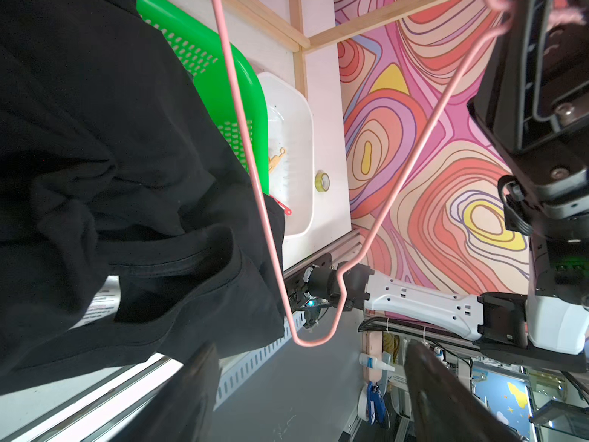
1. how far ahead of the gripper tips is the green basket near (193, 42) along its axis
24.8 cm
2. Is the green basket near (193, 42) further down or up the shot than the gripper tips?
Up
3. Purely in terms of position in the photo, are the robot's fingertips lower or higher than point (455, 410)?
Higher
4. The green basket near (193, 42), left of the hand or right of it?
Left
